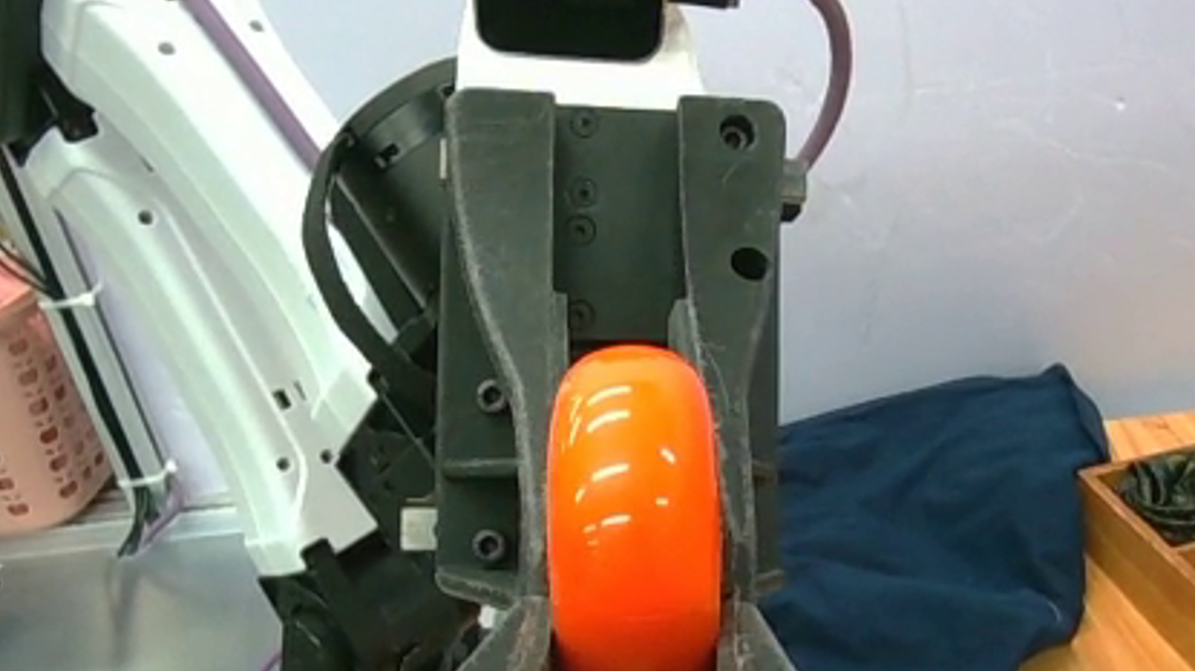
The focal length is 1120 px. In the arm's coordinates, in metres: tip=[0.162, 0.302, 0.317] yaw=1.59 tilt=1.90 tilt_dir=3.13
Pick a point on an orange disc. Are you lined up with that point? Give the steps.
Orange disc: at (634, 491)
Spot straight below the gripper: (639, 629)
Offset right in the image ~ 0.003 m
Offset up in the image ~ -0.012 m, ignoring height (the point only appears above the landing spot because of the viewpoint)
Image right, in the arm's axes = (cos(yaw), sin(yaw)) = (cos(1.59), sin(1.59)) = (-0.019, 1.000)
Image up, in the arm's axes = (-sin(yaw), cos(yaw)) = (-1.000, -0.019)
Move = offset right * image right + offset up * image up = 0.003 * (-0.019, 1.000) + (-0.012) * (-1.000, -0.019) = (0.012, 0.003) m
Goal = tip + move = (0.162, 0.302) + (0.012, 0.003) = (0.174, 0.305) m
Distance to move = sqrt(0.012**2 + 0.003**2) = 0.012 m
Lined up (within 0.02 m)? 0.012 < 0.02, so yes
